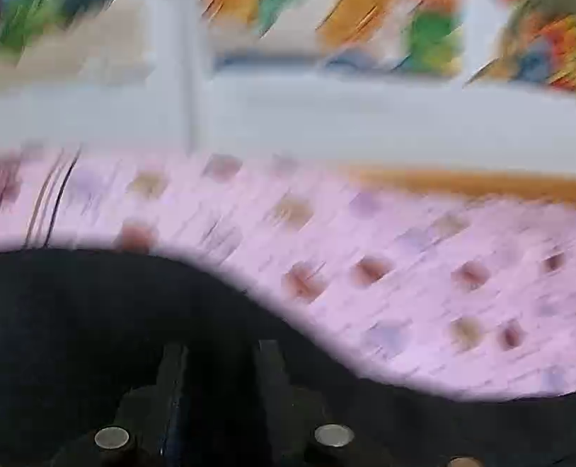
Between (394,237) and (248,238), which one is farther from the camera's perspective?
(394,237)

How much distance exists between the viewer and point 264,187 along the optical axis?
0.267 meters

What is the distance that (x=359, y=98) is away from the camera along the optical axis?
0.427 meters

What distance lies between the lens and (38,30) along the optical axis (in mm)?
351

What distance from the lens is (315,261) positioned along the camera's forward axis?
0.239 m

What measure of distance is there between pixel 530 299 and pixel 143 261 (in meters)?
0.234

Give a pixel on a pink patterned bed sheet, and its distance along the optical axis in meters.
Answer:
(472, 246), 0.275 meters

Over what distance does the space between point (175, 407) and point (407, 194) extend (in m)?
0.256

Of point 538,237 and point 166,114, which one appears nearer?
point 538,237

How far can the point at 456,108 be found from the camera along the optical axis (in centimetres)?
43.8

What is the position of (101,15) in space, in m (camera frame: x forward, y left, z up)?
(0.355, 0.171, 0.213)

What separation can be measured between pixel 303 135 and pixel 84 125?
231 millimetres

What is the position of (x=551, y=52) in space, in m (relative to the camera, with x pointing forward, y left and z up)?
(0.407, -0.313, 0.205)

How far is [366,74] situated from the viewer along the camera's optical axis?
41.4cm

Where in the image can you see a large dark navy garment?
(97, 317)

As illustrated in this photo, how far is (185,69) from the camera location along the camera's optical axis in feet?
1.303

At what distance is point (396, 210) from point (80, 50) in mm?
331

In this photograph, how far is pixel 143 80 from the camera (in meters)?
0.398
